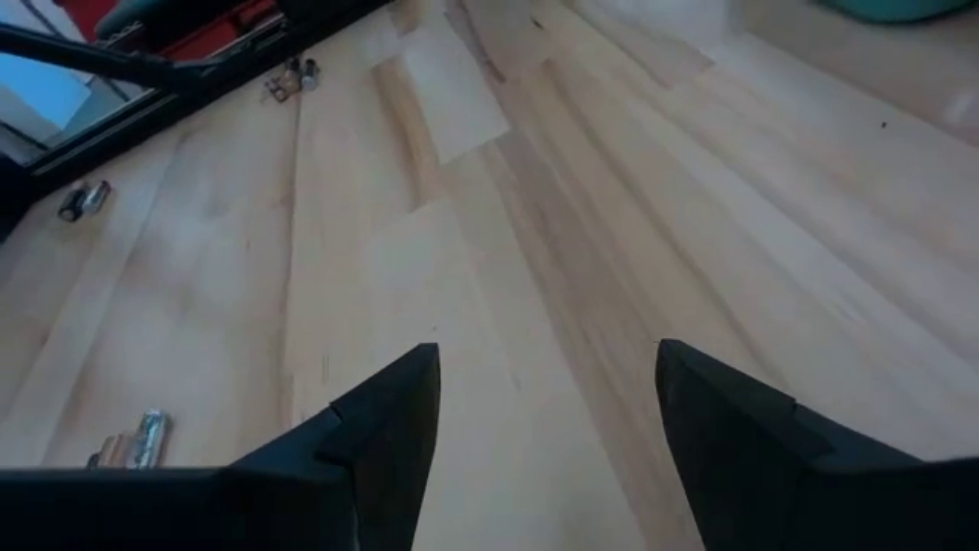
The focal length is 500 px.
- is the silvery battery @ <155, 423> left of the jaws
- Yes
- if the hand moves 19 cm straight ahead, does it still fall short of the silvery battery @ <155, 423>
- No
- What up/down adjustment of the end effector, in its own frame, centers it on the silvery battery @ <155, 423> (centimetres)?
- Down: 7.6 cm
